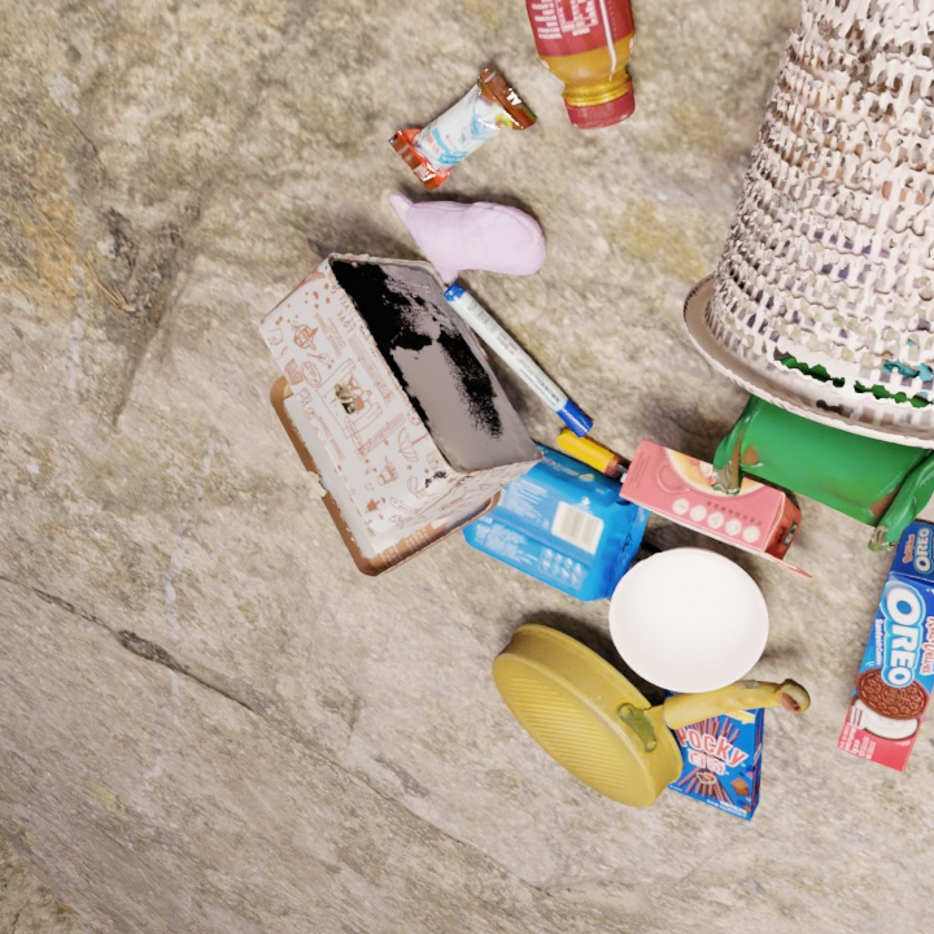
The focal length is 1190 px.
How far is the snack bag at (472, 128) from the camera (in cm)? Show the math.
Edge pixels: (409, 168), (516, 91)
Real size ≈ 8.5 cm
Size in the image = √((516 − 409)² + (168 − 91)²) = 132 px
Distance from the camera = focal length × real size ÷ size in the image = 1190 × 8.5 ÷ 132 = 76.6 cm
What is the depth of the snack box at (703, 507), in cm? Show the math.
Edge pixels: (620, 495), (808, 574)
Real size ≈ 13.8 cm
Size in the image = √((808 − 620)² + (574 − 495)²) = 204 px
Distance from the camera = focal length × real size ÷ size in the image = 1190 × 13.8 ÷ 204 = 80.5 cm
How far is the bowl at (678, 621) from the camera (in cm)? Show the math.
Edge pixels: (608, 620), (768, 620)
Real size ≈ 12.3 cm
Size in the image = 768 − 608 = 160 px
Distance from the camera = focal length × real size ÷ size in the image = 1190 × 12.3 ÷ 160 = 91.5 cm
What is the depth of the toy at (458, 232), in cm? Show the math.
Edge pixels: (400, 220), (544, 236)
Real size ≈ 9.9 cm
Size in the image = √((544 − 400)² + (236 − 220)²) = 145 px
Distance from the camera = focal length × real size ÷ size in the image = 1190 × 9.9 ÷ 145 = 81.2 cm
